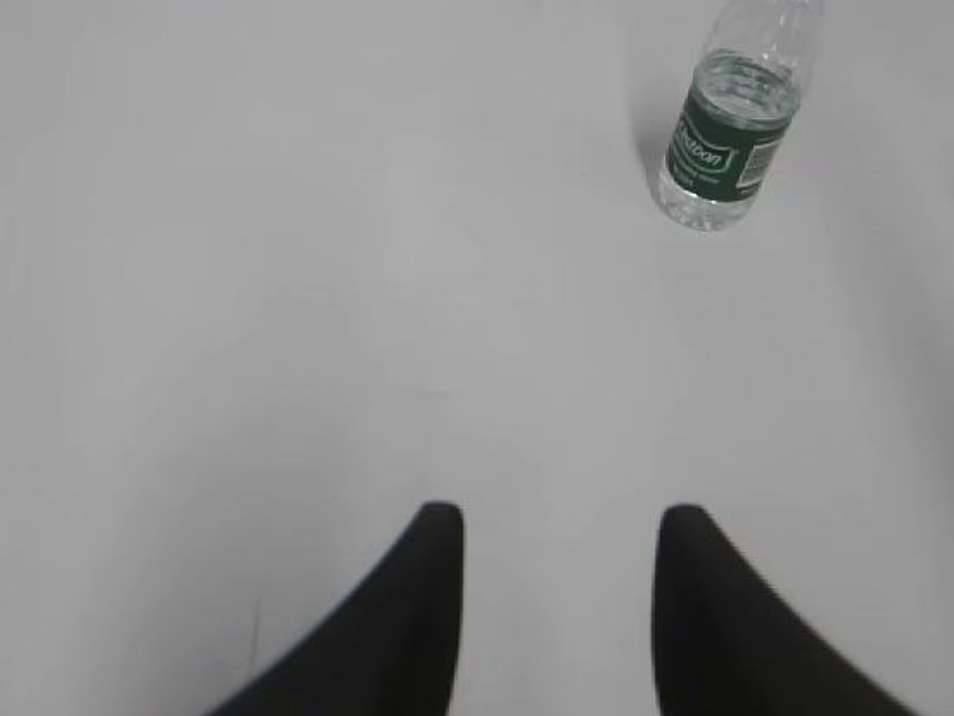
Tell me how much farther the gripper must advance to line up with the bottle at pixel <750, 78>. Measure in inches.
13.2 inches
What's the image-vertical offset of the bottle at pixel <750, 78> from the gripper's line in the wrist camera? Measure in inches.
up: 1.3 inches
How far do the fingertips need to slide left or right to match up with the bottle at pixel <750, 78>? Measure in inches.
right: 3.7 inches
